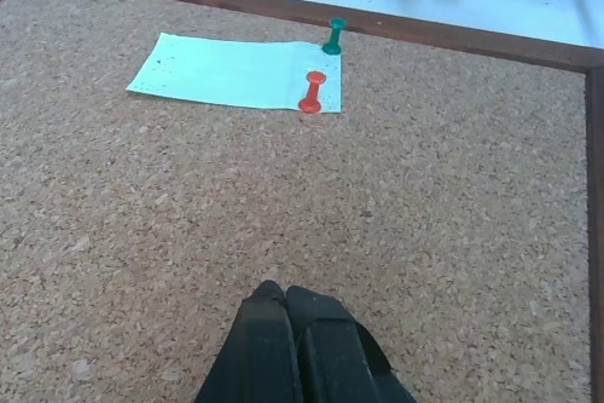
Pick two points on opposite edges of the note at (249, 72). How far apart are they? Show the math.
Physical size ≈ 7.6 cm
Opposite edges: (143, 66), (339, 78)
Size in the image = √((339 - 143)² + (78 - 66)²) = 196 px
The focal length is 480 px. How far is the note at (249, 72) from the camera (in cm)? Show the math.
Distance from the camera = focal length × physical size / size in the image = 480 × 7.6 / 196 = 18.6 cm
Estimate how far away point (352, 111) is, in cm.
16.3
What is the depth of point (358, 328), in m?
0.079
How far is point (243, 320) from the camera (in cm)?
8.1
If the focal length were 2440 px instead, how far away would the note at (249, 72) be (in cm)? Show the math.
Distance from the camera = focal length × physical size / size in the image = 2440 × 7.6 / 196 = 94.6 cm
